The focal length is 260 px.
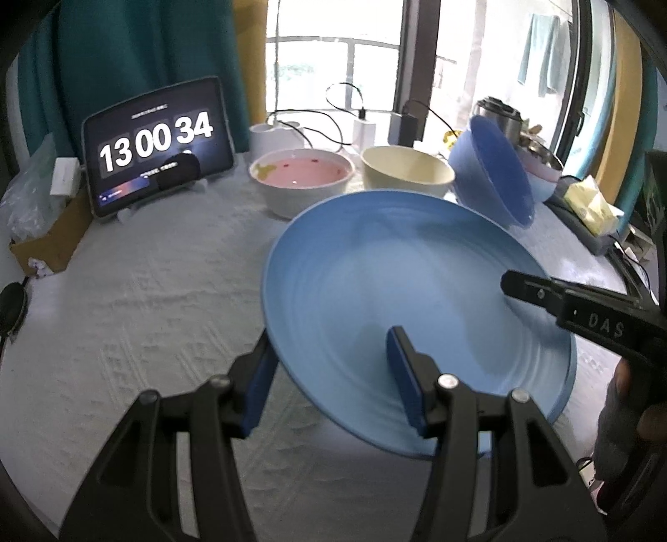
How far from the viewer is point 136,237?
25.6 cm

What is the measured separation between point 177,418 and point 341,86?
2.168 metres

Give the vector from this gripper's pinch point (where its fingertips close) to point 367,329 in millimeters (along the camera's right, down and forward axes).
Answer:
(19, -3, 1)

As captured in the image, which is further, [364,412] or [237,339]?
[237,339]

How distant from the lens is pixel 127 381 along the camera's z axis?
140mm

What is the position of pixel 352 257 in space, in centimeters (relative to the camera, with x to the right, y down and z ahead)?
(1.3, -0.7, 16.1)

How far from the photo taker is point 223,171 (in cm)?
35.3

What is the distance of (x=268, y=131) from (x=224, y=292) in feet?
0.880

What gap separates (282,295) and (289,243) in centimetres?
3.2

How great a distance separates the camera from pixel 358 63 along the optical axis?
151.9cm

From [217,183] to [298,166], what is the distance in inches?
5.31

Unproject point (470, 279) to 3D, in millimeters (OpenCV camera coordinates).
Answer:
(96, 8, 158)

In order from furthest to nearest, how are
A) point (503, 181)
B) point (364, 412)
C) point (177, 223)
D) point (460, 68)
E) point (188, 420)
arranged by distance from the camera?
1. point (460, 68)
2. point (503, 181)
3. point (177, 223)
4. point (364, 412)
5. point (188, 420)

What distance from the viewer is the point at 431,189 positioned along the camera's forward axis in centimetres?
24.9

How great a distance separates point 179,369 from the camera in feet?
0.516

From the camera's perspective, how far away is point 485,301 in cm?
14.8

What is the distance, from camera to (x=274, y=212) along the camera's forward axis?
279mm

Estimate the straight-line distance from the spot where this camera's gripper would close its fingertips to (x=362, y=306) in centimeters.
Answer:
2.5

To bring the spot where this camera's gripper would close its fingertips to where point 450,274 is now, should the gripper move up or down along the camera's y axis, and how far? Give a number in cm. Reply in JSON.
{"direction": "up", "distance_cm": 3.1}

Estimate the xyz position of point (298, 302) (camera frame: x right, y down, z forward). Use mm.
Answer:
(-17, 17, 130)

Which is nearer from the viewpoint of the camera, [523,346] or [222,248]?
[523,346]

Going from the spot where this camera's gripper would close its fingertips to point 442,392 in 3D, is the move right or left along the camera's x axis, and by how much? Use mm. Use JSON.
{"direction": "right", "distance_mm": 36}

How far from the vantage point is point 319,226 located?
0.527 feet

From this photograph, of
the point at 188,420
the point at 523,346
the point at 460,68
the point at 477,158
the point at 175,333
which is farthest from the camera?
the point at 460,68

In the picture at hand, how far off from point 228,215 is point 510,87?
283.1cm

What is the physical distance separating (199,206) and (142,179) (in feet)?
0.381

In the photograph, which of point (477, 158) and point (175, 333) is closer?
point (175, 333)
